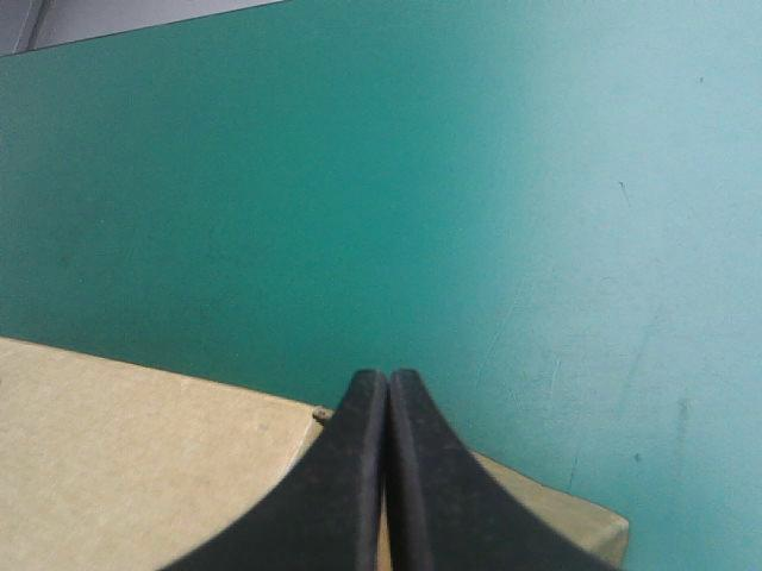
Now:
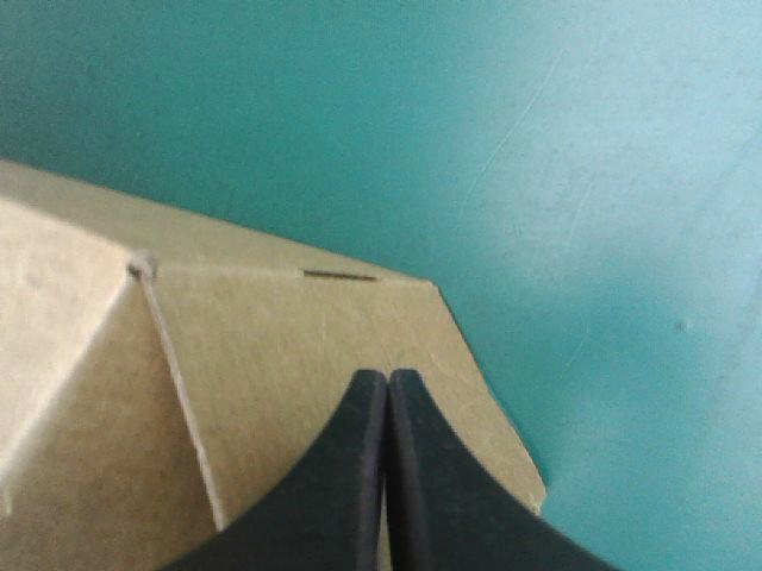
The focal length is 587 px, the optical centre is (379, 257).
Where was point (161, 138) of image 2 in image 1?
[256, 354]
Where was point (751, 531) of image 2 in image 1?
out of view
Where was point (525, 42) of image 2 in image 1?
[502, 275]
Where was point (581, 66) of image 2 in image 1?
[539, 287]
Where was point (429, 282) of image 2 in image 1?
hidden
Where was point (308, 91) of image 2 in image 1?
[362, 314]
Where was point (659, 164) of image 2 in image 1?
[599, 346]
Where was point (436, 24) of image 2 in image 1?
[444, 267]
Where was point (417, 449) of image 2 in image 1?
on the gripper
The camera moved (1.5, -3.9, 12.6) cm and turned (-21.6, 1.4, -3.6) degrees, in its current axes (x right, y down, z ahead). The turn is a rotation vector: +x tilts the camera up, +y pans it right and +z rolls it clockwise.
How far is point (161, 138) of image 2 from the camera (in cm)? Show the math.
Match in image 1: (256, 354)
Lens distortion: small
Without the rotation = (256, 354) rotated by (21.6, -1.4, 3.6) degrees = (240, 121)
Disparity in x = 240 - 161 = 79 px
Pixels from centre = 240 - 379 = -139 px
Depth = (focal length * move right - pixels from centre * move ahead) / disparity = (587 * 1.5 - (-139) * 12.6) / 79 = (880.5 - (-1751.4)) / 79 = 2631.9 / 79 = 33.3 cm
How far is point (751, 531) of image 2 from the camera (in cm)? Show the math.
Match in image 1: out of view, so can't triangulate
Depth ≈ 22.9 cm
